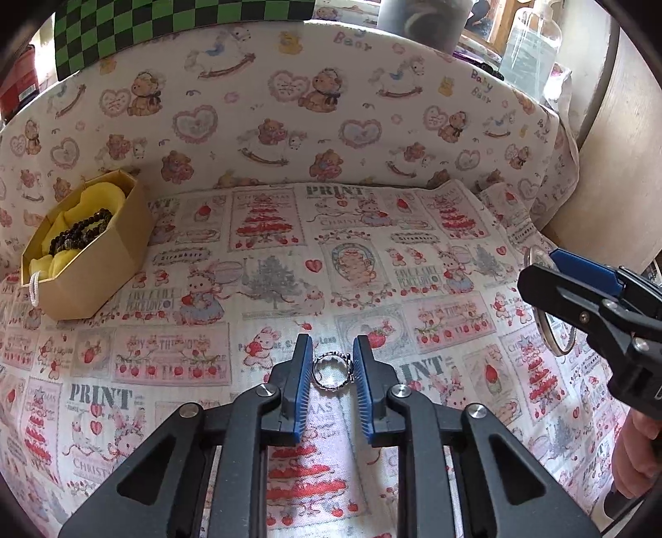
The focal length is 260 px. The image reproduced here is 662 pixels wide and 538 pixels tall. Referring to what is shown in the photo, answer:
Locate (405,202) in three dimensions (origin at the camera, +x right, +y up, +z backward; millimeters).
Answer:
(72, 69, -226)

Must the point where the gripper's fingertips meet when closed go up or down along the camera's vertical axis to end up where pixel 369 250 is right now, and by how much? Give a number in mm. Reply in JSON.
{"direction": "up", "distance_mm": 53}

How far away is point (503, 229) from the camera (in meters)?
0.201

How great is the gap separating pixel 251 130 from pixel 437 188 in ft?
0.659

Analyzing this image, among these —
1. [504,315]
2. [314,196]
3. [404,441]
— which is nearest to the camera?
[404,441]

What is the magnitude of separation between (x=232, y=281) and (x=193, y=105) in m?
0.132

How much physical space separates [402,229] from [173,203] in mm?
197

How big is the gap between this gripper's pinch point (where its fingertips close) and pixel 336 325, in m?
0.013

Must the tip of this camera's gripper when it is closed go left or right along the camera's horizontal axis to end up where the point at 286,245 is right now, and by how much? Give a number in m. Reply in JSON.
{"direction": "left", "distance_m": 0.029}

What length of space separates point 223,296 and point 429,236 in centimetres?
16.3

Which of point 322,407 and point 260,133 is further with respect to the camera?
point 260,133

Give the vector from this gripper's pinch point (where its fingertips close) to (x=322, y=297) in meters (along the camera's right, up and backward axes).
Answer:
(-0.004, 0.022, -0.019)

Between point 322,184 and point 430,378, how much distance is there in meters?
0.180

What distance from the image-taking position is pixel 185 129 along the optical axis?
0.477 ft

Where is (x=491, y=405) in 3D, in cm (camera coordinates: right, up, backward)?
(9.8, -7.8, -11.6)

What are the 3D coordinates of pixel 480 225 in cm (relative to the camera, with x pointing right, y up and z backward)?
(14.7, 4.9, -21.3)

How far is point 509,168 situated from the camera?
24.4 centimetres

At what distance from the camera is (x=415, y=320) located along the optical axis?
14.7 cm

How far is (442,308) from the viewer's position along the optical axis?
0.511ft

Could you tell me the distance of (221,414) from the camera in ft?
0.231

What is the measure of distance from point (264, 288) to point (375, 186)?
0.520 ft

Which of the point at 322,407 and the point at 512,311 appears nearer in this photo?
the point at 322,407

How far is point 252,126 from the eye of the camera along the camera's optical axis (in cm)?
16.2

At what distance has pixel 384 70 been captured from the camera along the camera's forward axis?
0.140 meters

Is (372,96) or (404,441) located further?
(372,96)

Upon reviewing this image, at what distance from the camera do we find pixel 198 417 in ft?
0.204

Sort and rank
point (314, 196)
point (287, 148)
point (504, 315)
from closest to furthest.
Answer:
point (504, 315) → point (287, 148) → point (314, 196)
